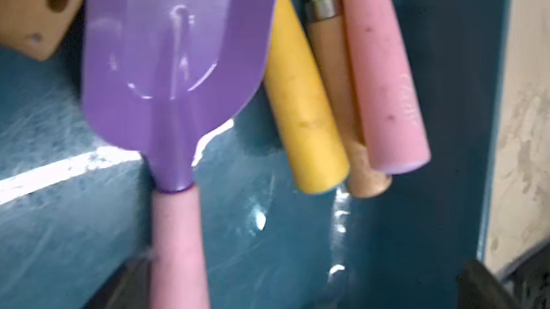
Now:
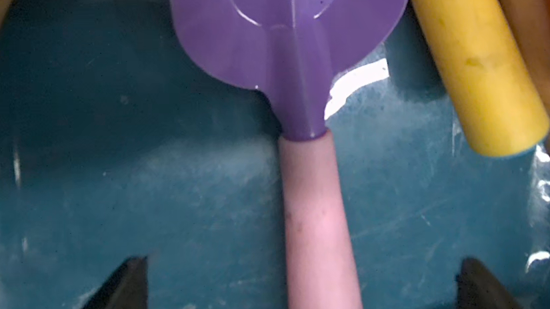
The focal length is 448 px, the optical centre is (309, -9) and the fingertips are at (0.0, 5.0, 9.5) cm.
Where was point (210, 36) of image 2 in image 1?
[107, 107]
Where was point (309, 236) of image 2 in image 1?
[175, 273]
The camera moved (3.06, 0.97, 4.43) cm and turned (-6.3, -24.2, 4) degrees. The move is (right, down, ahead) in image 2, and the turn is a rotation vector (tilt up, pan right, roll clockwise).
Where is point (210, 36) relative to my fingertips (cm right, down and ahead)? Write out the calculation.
Same point in image 1: (107, 107)
Lens distortion: small
With the camera's turn undone = (107, 107) rotated by (6.3, 24.2, -4) degrees = (316, 54)
Shift in x = 316 - 210 = 106 px
Pixels from centre = 316 - 309 = 7 px
Depth = (focal length * move right - pixels from centre * move ahead) / shift = (448 * 3.06 - 7 * 4.43) / 106 = (1370.88 - 31.01) / 106 = 1339.87 / 106 = 12.6 cm
Right of the camera = (x - centre x) * depth / focal length = (210 - 309) * 12.6 / 448 = -2.8 cm
Down from the camera = (y - centre y) * depth / focal length = (36 - (-9)) * 12.6 / 448 = 1.3 cm
From the fingertips = (right, down, depth) - fingertips = (-2.8, 1.3, 12.6) - (0.0, 5.0, 9.5) = (-2.8, -3.7, 3.1) cm
Between the fingers? no
